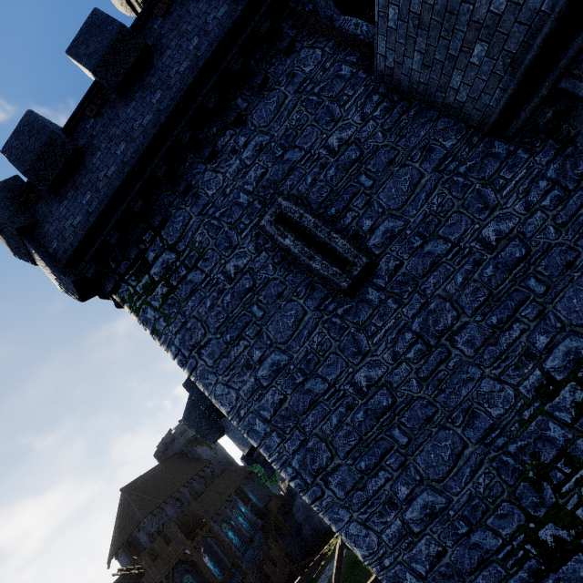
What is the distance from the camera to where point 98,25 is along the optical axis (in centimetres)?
703

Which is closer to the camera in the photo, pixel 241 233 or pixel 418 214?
pixel 418 214

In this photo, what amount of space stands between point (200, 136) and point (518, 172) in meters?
6.77

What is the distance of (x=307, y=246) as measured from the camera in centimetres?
589

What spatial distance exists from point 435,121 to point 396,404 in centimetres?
548

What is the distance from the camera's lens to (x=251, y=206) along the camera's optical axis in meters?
6.55

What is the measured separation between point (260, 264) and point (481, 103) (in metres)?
4.89

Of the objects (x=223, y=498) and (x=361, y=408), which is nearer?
(x=361, y=408)

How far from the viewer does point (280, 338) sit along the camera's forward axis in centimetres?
604

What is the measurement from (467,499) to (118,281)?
8530 mm

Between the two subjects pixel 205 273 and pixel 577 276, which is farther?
pixel 205 273

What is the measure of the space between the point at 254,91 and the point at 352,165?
3.09m

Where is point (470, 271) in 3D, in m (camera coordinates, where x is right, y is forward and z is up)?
(3.23, 5.25, 0.35)

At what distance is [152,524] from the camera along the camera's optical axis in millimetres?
35062

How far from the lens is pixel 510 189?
523 cm

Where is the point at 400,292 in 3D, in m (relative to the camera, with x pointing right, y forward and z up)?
(2.06, 5.53, -0.03)

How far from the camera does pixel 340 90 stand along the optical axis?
20.6 feet

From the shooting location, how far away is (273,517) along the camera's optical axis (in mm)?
40062

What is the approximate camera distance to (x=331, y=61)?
6426 millimetres

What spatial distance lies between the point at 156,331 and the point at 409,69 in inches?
296

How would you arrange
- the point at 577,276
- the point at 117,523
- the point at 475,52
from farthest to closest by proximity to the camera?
1. the point at 117,523
2. the point at 577,276
3. the point at 475,52

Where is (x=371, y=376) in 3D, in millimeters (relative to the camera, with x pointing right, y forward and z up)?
(1504, 5500, -1607)

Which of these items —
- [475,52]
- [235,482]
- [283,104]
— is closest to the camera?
[475,52]
